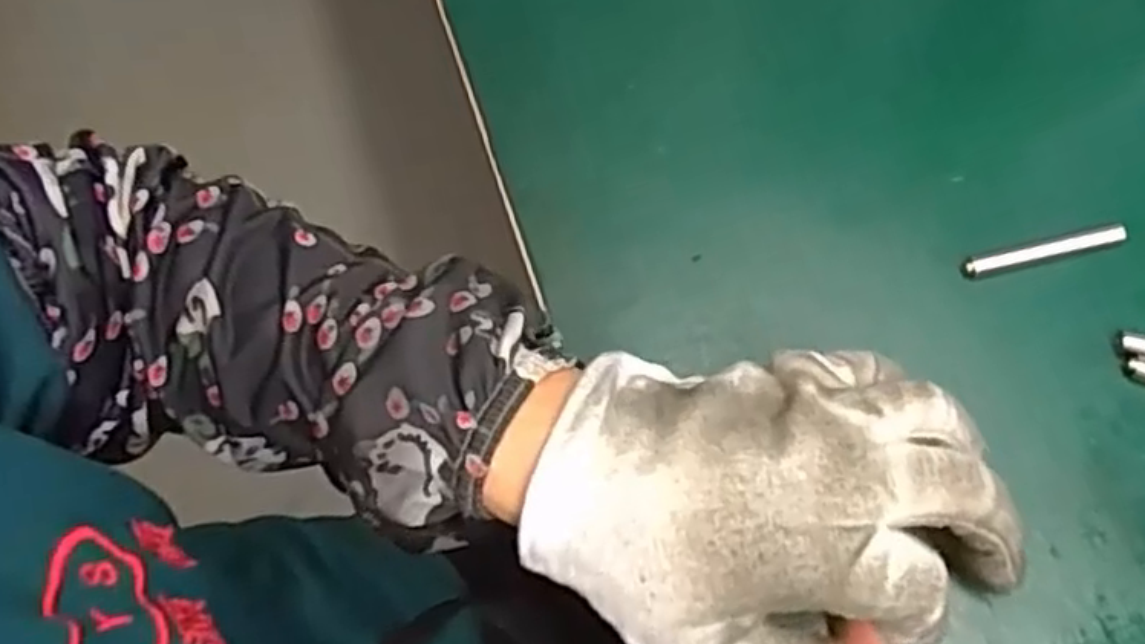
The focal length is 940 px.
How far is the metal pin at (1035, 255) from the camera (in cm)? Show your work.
Edge pixels: (961, 272), (1128, 232)
Real size ≈ 6.1 cm
Size in pixels = √((1128 − 961)² + (272 − 232)²) = 172 px
Depth = focal length × real size / size in pixels = 940 × 6.1 / 172 = 33.3 cm
